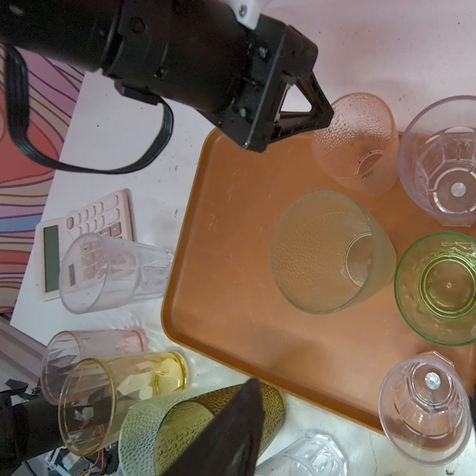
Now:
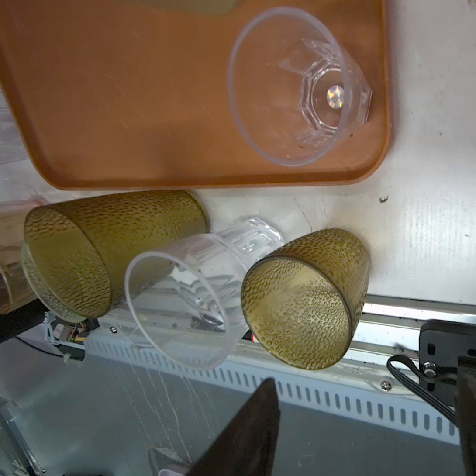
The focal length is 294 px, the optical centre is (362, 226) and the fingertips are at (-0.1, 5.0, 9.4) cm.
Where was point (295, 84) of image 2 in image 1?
[403, 356]
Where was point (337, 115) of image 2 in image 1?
[430, 393]
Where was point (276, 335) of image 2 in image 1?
out of view
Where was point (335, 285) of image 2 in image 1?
out of view
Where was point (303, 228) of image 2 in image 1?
[369, 465]
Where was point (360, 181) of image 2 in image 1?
[433, 451]
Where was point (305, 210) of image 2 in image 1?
[376, 449]
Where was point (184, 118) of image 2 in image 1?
[303, 335]
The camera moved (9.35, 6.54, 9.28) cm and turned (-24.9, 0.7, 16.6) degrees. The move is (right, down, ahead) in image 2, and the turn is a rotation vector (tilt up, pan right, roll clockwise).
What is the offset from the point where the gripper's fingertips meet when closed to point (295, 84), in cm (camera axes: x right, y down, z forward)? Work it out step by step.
Same point in image 1: (403, 356)
Lens distortion: small, but non-square pixels can throw off triangulation
Depth by eye ≈ 19.8 cm
Right of the camera ≈ -4.5 cm
Down from the camera ≈ -9.0 cm
Offset = (right, down, depth) − fingertips = (-4.5, -9.0, 19.8) − (-0.1, 5.0, 9.4) = (-4.4, -14.0, 10.4) cm
Would closing now pinch that exact spot? no
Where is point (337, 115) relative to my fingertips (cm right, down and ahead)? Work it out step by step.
Same point in image 1: (430, 393)
Lens distortion: small, but non-square pixels can throw off triangulation
Depth by eye ≈ 19.8 cm
Right of the camera ≈ -1.7 cm
Down from the camera ≈ -7.0 cm
Offset = (right, down, depth) − fingertips = (-1.7, -7.0, 19.8) − (-0.1, 5.0, 9.4) = (-1.6, -12.0, 10.4) cm
Would closing now pinch that exact spot? no
